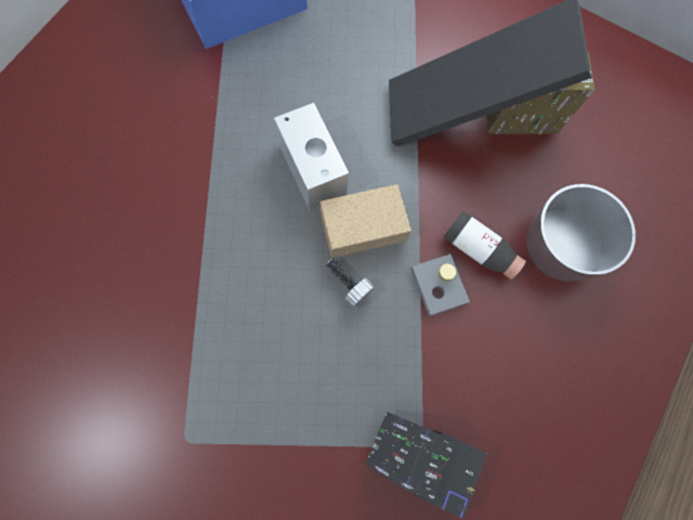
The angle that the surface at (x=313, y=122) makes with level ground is 0°.
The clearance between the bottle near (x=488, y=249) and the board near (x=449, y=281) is 0.013 meters.
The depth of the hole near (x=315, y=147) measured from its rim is 0.017 meters.
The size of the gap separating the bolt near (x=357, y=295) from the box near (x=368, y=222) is 0.005 meters.
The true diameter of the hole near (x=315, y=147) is 0.028 meters.
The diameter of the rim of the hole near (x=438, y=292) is 0.017 meters.
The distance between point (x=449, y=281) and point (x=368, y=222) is 0.132 meters.
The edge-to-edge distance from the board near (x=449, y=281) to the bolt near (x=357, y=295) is 0.058 meters.
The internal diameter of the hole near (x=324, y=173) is 0.011 meters.
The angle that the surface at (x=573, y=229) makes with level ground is 0°.
